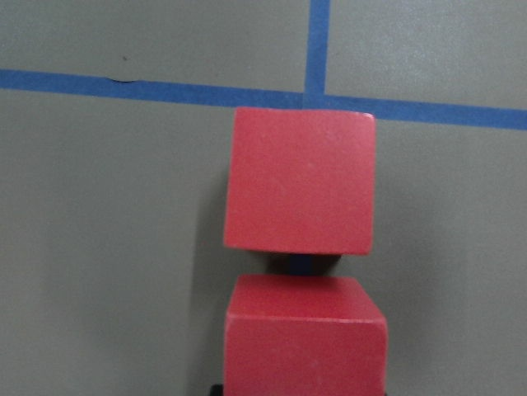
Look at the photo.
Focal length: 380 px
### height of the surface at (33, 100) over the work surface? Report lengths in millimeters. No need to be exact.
Its height is 0 millimetres.

